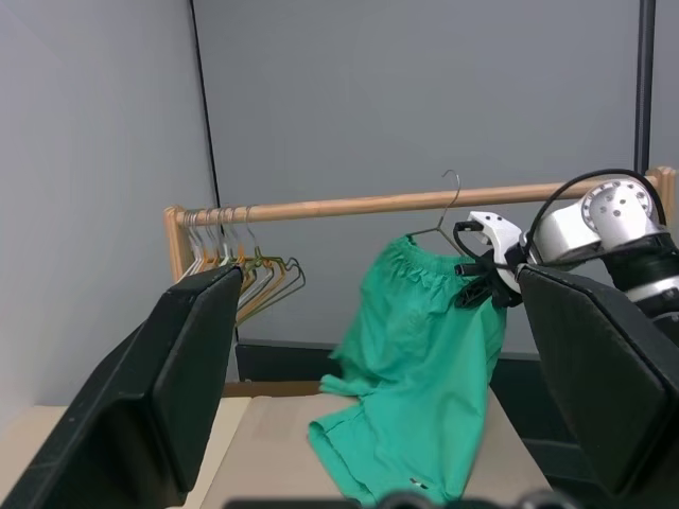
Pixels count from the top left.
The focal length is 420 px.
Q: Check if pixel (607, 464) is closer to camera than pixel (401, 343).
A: yes
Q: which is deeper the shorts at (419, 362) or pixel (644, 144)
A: pixel (644, 144)
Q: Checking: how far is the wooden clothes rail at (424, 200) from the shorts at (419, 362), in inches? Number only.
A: 9.1
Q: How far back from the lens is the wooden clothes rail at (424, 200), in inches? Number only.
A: 22.6
